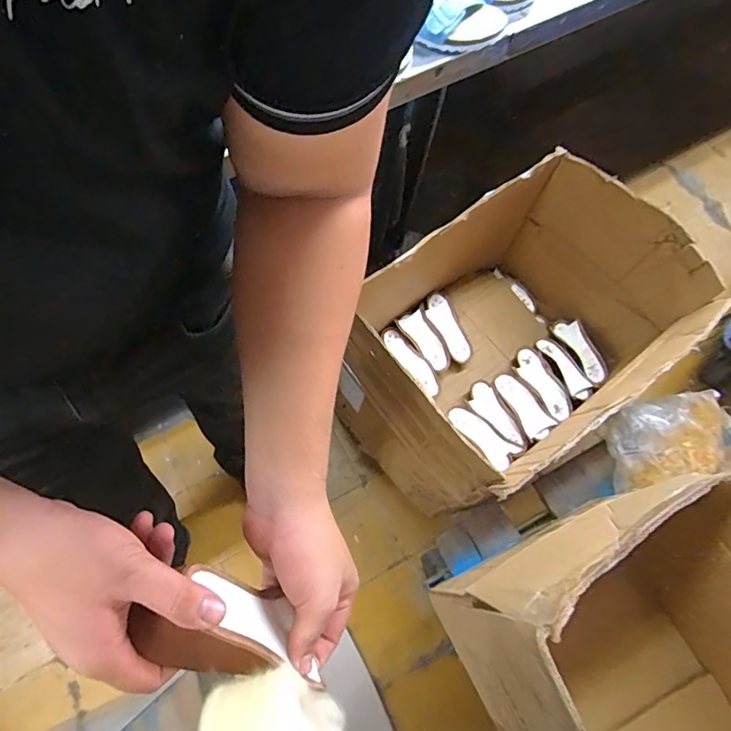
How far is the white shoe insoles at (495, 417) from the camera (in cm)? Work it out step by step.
Edges: (475, 384), (522, 452)
Physical span: about 19.7 cm
Span in pixels = sqrt((522 - 475)^2 + (452 - 384)^2) = 83 px
Focal length: about 490 px
Distance from the camera = focal length * physical span / span in pixels = 490 * 19.7 / 83 = 116.3 cm
